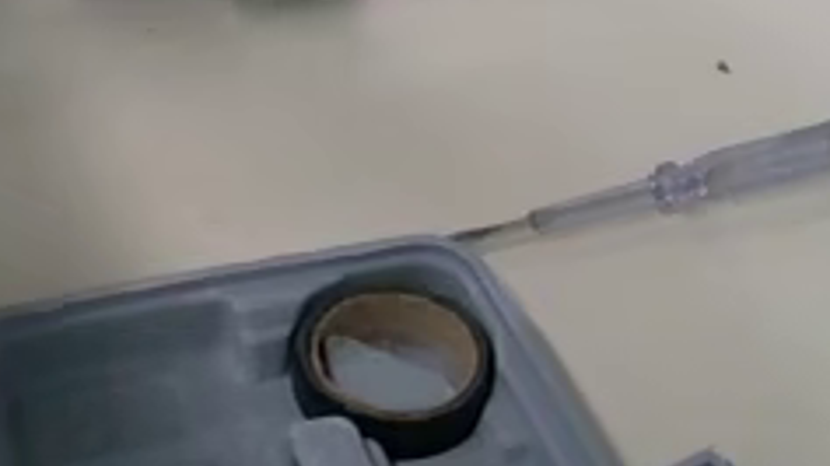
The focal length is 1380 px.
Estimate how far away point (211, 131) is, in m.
0.367
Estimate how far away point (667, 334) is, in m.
0.308
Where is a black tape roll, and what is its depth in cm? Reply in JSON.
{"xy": [415, 334], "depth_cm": 29.8}
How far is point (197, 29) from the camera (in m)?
0.406
